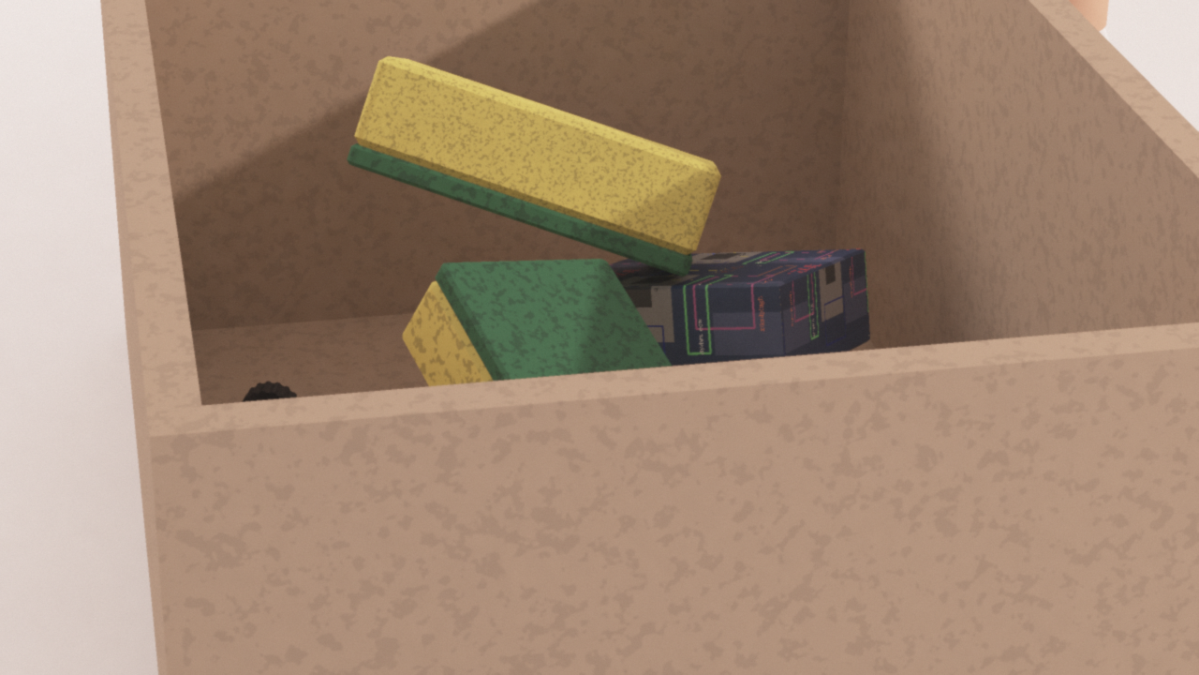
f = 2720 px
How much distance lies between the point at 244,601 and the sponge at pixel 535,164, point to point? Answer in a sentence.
distance from the point at 244,601 to the sponge at pixel 535,164 is roughly 23.6 centimeters
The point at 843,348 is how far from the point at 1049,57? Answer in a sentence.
The direct distance between the point at 1049,57 and the point at 843,348 works out to 11.5 centimeters.
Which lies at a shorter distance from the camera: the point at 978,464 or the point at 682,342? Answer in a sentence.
Checking the point at 978,464 against the point at 682,342, the one with less depth is the point at 978,464.
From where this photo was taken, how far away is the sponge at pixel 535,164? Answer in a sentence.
Along the camera's viewing axis, the sponge at pixel 535,164 is 75.4 centimeters out.
